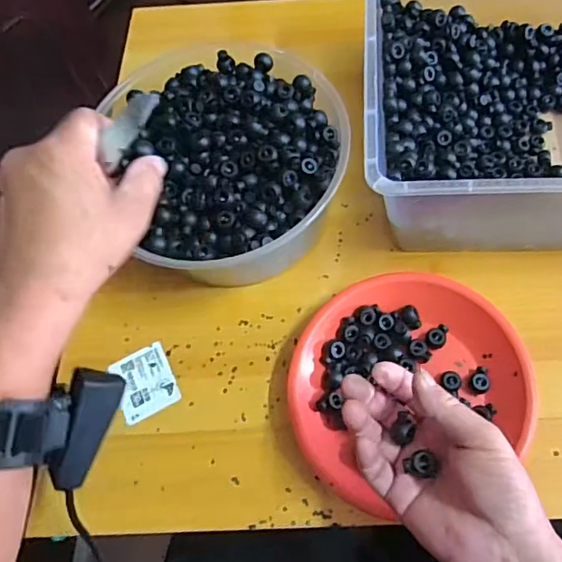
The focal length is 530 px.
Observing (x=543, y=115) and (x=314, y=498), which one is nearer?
(x=314, y=498)

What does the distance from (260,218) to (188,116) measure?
11.8 centimetres

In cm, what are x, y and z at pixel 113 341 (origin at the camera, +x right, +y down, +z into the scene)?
(-14.7, 5.4, 51.0)

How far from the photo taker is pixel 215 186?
0.455 metres

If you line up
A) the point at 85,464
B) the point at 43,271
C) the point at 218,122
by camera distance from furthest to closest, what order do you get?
the point at 218,122 > the point at 85,464 > the point at 43,271

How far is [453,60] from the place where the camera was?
1.677 ft

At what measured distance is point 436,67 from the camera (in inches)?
20.10

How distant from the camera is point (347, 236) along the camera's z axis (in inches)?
20.34

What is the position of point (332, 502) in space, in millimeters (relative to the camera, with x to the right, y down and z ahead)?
(44, 176, 429)

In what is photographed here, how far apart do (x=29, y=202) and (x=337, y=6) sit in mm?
453

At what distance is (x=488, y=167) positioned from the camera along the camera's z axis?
1.637 ft

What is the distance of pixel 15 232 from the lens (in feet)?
1.064

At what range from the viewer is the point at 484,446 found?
314 millimetres

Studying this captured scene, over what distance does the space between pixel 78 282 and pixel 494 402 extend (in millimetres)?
324

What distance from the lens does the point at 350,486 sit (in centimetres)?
40.2

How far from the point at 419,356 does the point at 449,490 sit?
0.141 meters

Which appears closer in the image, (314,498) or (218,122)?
(314,498)

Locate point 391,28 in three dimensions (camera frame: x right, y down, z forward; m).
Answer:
(0.111, -0.250, 0.509)

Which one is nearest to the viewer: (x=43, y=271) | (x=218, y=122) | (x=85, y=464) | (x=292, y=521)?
(x=43, y=271)

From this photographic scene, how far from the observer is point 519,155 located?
504 mm

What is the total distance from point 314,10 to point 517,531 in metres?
0.576

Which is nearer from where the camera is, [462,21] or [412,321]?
[412,321]

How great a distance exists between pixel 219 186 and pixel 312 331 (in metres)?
0.146
